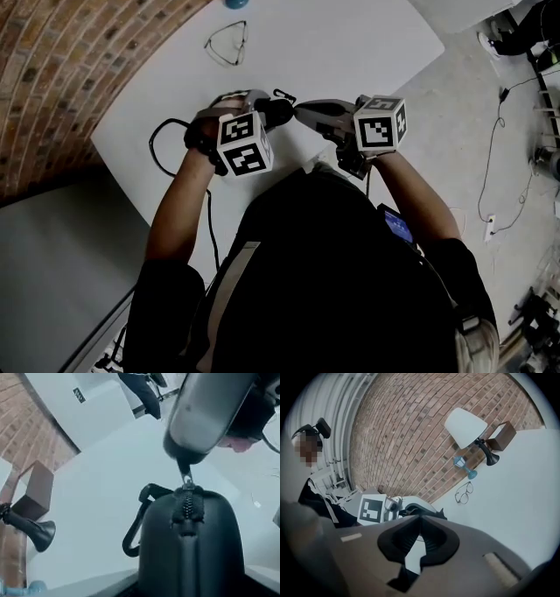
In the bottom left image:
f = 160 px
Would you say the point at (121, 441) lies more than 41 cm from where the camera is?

yes

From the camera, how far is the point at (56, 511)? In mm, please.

Estimated at 501 mm.

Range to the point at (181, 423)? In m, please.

About 0.066 m.

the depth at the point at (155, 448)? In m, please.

I'd estimate 0.476 m.

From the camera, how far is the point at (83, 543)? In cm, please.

I'd say 37.4 cm.

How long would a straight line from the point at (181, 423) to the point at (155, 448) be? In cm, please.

Approximately 42.0 cm.

